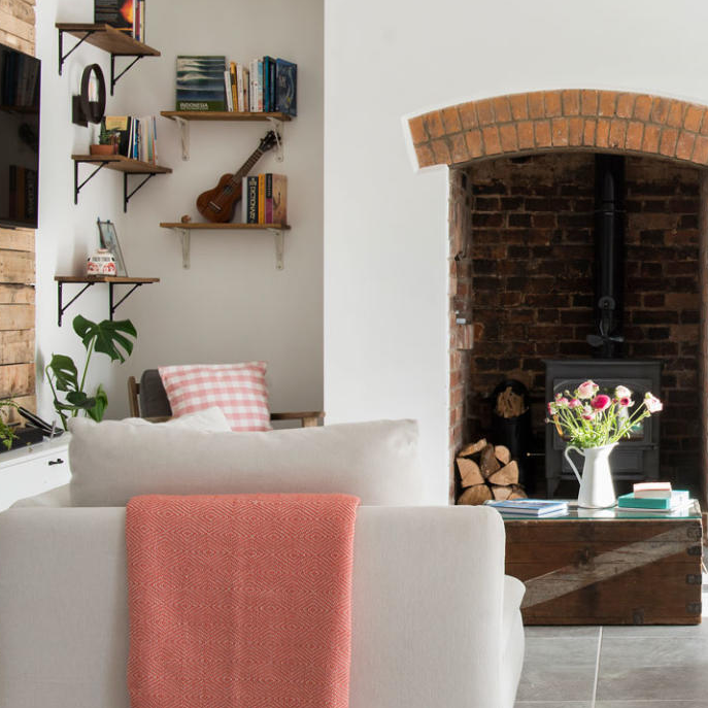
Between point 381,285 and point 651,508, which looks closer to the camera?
point 651,508

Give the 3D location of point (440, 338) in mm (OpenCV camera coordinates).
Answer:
(393, -70, 5944)

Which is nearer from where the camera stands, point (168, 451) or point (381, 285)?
point (168, 451)

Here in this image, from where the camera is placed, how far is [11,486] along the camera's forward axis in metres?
4.33

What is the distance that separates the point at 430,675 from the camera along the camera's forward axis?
254 cm

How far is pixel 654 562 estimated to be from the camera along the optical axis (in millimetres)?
4400

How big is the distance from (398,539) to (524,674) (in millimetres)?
1476

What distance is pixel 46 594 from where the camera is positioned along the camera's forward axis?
2557 millimetres

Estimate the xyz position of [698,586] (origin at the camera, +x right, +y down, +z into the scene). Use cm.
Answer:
(115, 78, 439)

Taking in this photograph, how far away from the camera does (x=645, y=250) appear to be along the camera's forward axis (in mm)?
6785

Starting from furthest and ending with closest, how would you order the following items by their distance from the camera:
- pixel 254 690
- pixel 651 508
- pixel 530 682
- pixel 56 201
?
pixel 56 201
pixel 651 508
pixel 530 682
pixel 254 690

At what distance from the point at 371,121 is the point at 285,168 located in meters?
0.74

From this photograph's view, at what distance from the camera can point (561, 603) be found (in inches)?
174

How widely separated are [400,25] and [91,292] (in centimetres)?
192

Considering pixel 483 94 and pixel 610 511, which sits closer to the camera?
pixel 610 511

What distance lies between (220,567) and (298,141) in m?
4.27

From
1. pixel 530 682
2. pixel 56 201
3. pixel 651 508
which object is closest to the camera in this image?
pixel 530 682

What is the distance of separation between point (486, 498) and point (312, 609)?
3.68m

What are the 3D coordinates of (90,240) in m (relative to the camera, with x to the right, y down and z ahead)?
(-1.26, -0.54, 6.19)

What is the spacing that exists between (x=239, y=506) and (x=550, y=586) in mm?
2124

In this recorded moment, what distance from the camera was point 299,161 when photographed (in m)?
6.53

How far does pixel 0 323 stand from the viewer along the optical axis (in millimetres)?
5190

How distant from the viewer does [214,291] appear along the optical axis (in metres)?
6.58
